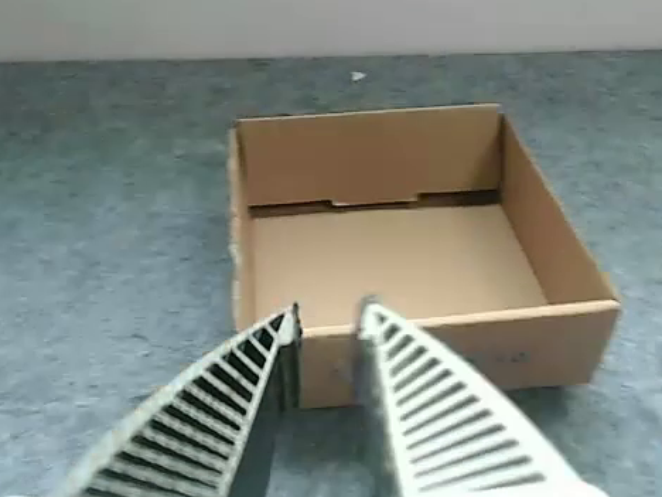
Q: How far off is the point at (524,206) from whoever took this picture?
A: 341 mm
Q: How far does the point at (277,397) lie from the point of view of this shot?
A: 116 mm
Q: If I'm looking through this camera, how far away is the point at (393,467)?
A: 87 mm
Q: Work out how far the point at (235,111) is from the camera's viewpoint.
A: 445 mm
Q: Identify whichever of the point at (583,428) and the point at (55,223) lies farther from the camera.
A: The point at (55,223)
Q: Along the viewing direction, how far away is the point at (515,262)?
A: 343 mm
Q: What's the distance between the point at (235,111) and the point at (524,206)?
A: 213 mm
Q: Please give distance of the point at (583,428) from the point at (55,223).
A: 297 mm
